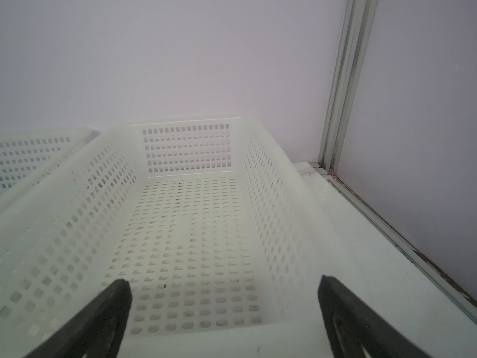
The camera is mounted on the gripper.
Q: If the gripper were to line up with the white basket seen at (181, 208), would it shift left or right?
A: left
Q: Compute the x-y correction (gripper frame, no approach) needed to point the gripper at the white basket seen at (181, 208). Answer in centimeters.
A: left by 6, down by 10
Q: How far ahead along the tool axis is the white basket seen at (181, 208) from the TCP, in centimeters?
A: 20
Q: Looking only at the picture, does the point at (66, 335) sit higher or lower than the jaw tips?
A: lower
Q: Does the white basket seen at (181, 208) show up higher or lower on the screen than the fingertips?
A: higher
